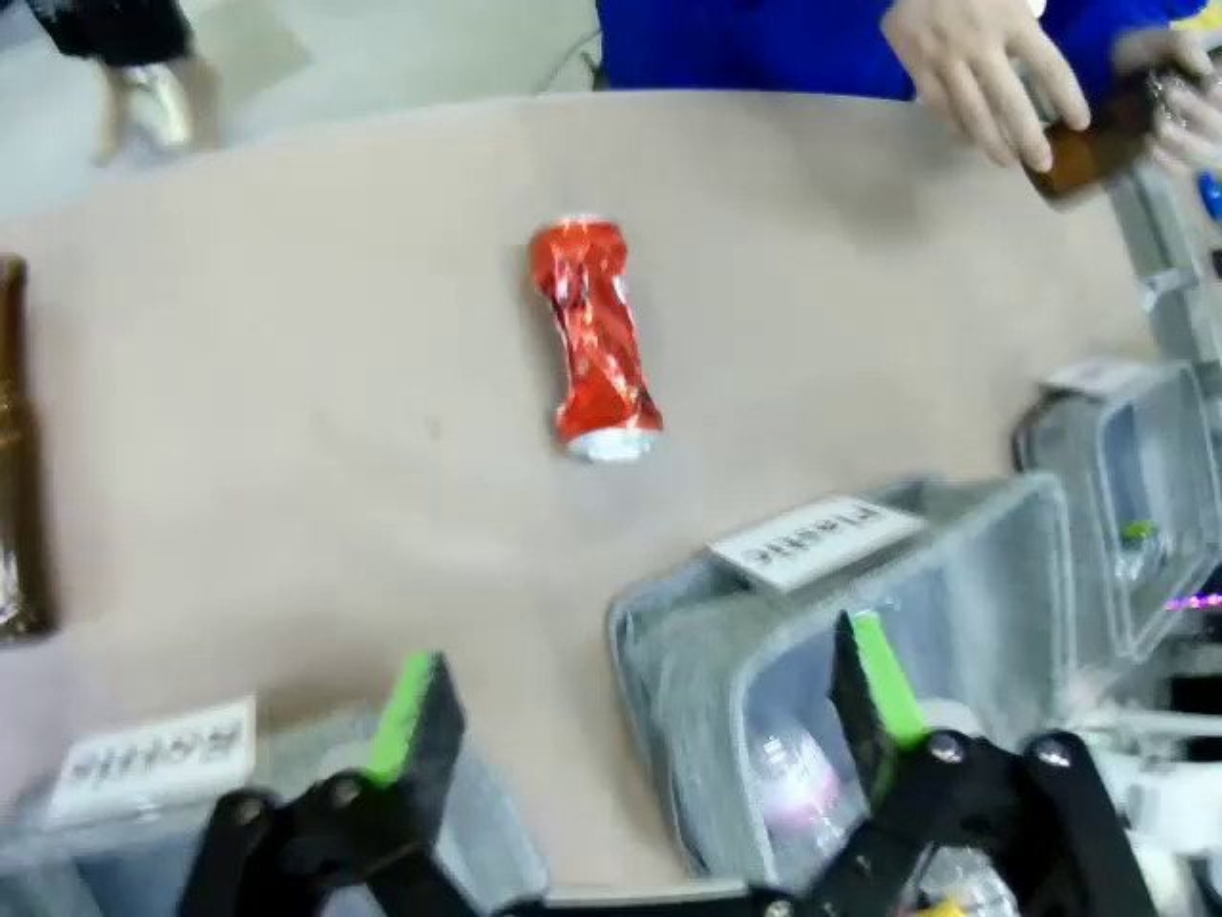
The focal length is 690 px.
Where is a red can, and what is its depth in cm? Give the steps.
Pixel: (596, 339)
Edges: (570, 218), (616, 460)
Apparent size = sqrt((616 - 570)^2 + (460 - 218)^2) = 246 px
Actual size: about 13.1 cm
Depth = focal length * actual size / apparent size = 690 * 13.1 / 246 = 36.7 cm
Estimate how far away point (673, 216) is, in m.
0.424
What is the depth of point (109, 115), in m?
1.008
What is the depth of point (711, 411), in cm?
42.0
